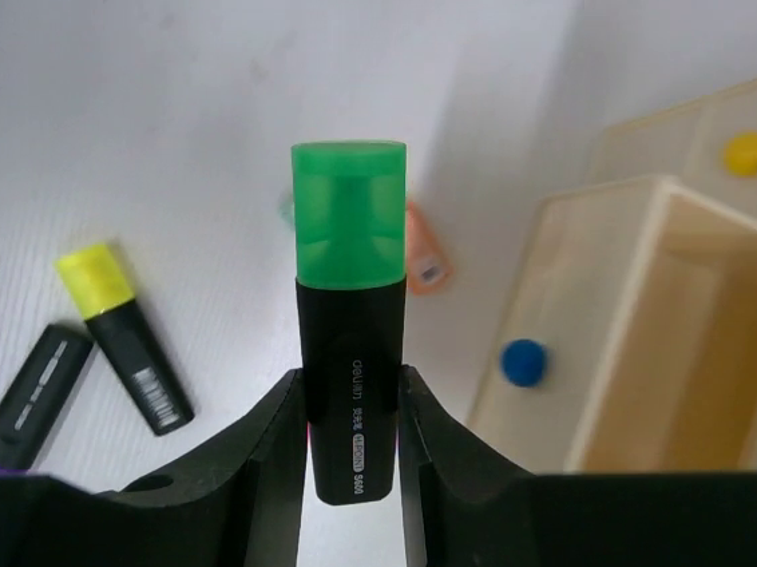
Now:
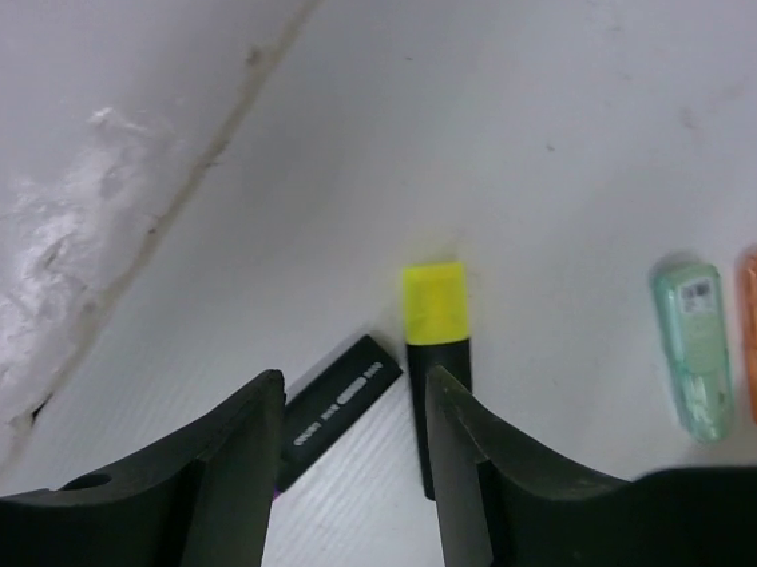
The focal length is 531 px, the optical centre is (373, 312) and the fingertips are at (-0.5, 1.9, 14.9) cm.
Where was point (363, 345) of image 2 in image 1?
[47, 332]
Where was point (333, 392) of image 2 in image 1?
[36, 376]
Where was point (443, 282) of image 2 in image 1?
[92, 262]
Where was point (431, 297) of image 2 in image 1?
[87, 276]
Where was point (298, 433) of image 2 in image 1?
[16, 418]
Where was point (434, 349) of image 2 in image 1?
[108, 317]
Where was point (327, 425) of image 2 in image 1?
[38, 406]
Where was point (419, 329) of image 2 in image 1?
[86, 304]
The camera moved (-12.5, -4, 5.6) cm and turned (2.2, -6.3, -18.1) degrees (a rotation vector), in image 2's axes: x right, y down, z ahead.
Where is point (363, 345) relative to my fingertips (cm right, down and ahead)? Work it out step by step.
Match in image 1: (47, 332)
Lens distortion: small
Corrected for the turn = (47, 332) rotated by (-2.2, 6.3, 18.1) degrees = (128, 263)
Shift in x = 128 - 363 = -235 px
Pixels from centre = 128 - 373 = -245 px
Depth = (focal length × move right - pixels from centre × move ahead) / shift = (531 × (-12.5) - (-245) × 5.6) / (-235) = (-6637.5 - (-1372)) / (-235) = -5265.5 / (-235) = 22.4 cm
Right of the camera = (x - centre x) × depth / focal length = (363 - 373) × 22.4 / 531 = -0.4 cm
Down from the camera = (y - centre y) × depth / focal length = (345 - 312) × 22.4 / 531 = 1.4 cm
Offset = (right, down, depth) - fingertips = (-0.4, 1.4, 22.4) - (-0.5, 1.9, 14.9) = (0.1, -0.5, 7.5) cm
Would the fingertips close on that exact spot? no
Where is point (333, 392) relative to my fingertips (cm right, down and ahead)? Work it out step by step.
Match in image 1: (36, 376)
Lens distortion: small
Corrected for the turn = (36, 376) rotated by (-2.2, 6.3, 18.1) degrees = (106, 299)
Shift in x = 106 - 333 = -227 px
Pixels from centre = 106 - 373 = -267 px
Depth = (focal length × move right - pixels from centre × move ahead) / shift = (531 × (-12.5) - (-267) × 5.6) / (-227) = (-6637.5 - (-1495.2)) / (-227) = -5142.3 / (-227) = 22.7 cm
Right of the camera = (x - centre x) × depth / focal length = (333 - 373) × 22.7 / 531 = -1.7 cm
Down from the camera = (y - centre y) × depth / focal length = (392 - 312) × 22.7 / 531 = 3.4 cm
Offset = (right, down, depth) - fingertips = (-1.7, 3.4, 22.7) - (-0.5, 1.9, 14.9) = (-1.2, 1.5, 7.8) cm
Would the fingertips close on that exact spot? no
